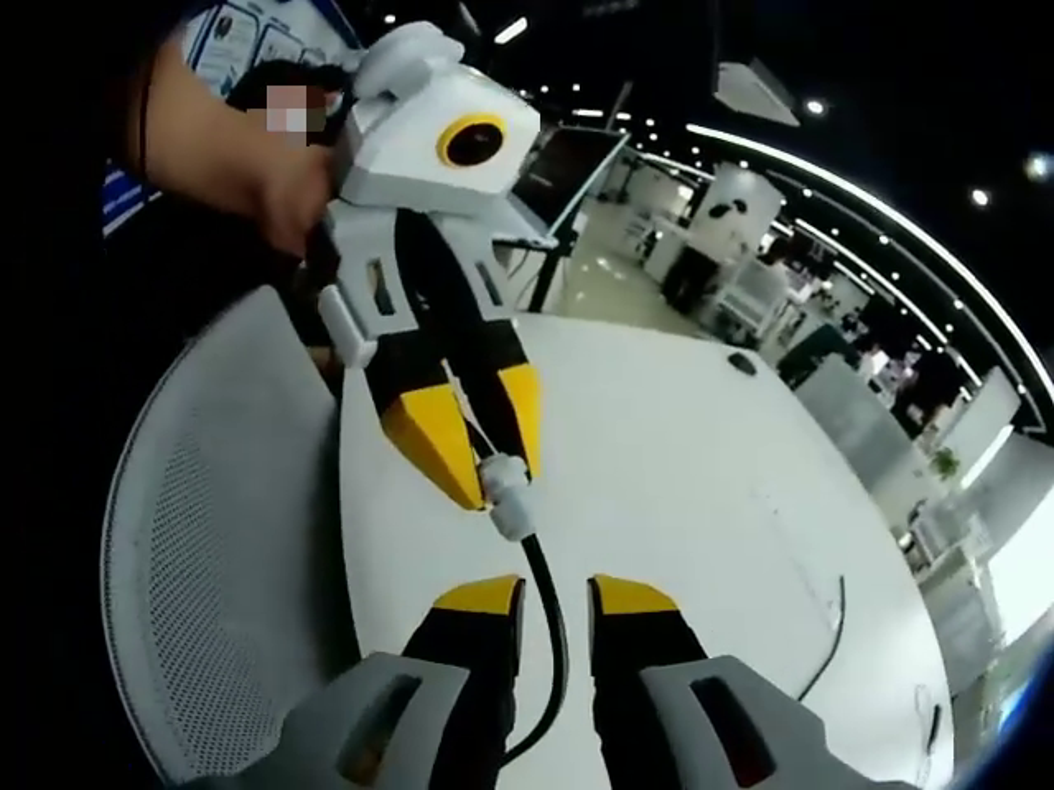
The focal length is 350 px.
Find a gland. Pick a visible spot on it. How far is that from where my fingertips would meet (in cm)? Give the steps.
Where the fingertips would meet: at (553, 568), depth ≈ 12.5 cm
Gland: at (503, 487), depth ≈ 11.6 cm
Forward = object depth - fingertip depth = 11.6 - 12.5 = -0.9 cm
Right of the fingertips ≈ -1.8 cm
Down from the fingertips ≈ -3.5 cm
Total distance = √(forward² + right² + down²) = √((-0.9)² + (-1.8)² + (-3.5)²) = 4.0 cm
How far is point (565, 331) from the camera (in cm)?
65.1
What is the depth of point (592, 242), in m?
4.23
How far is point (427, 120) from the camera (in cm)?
8.5
